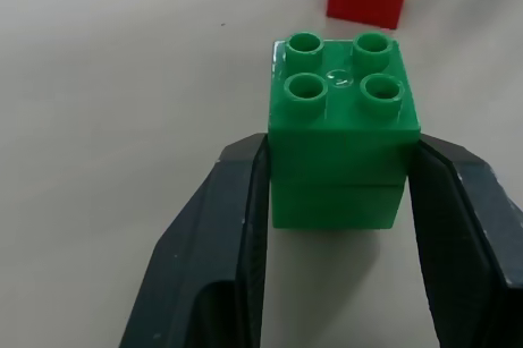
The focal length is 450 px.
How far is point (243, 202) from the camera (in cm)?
6.9
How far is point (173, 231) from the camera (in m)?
0.066
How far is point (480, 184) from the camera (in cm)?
7.3
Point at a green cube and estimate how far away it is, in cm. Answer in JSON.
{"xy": [344, 120], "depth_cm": 9.3}
